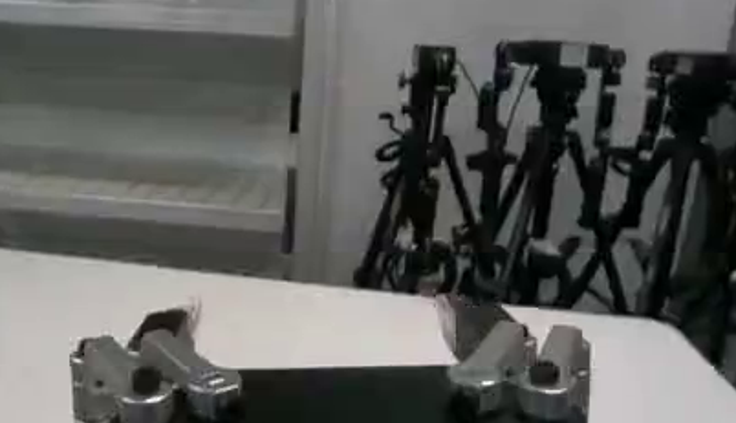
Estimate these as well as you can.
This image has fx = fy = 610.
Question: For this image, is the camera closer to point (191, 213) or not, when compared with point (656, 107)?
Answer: yes

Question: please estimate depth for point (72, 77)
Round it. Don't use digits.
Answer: one hundred forty-four centimetres

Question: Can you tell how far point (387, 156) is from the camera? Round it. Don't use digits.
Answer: one hundred thirty-seven centimetres

